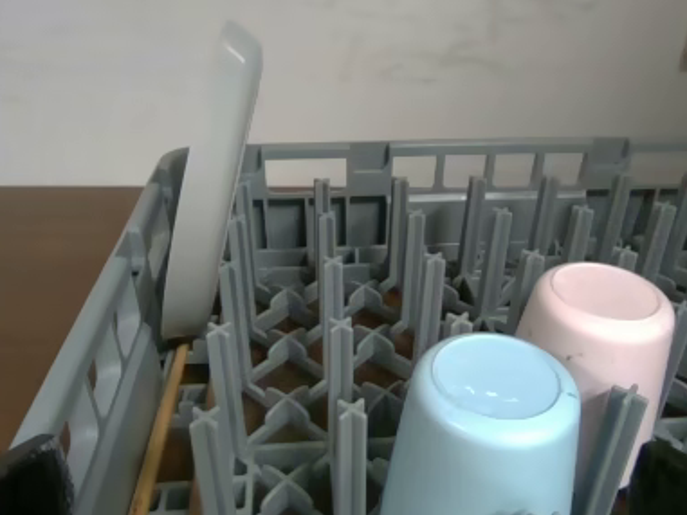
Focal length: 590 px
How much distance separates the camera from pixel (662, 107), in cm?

about 58 cm

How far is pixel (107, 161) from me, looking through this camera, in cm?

about 62 cm

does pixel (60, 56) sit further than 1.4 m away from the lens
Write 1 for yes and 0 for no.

0

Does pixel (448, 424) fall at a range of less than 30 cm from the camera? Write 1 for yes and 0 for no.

1

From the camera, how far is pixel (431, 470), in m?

about 0.20 m

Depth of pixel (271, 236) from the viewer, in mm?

about 473 mm

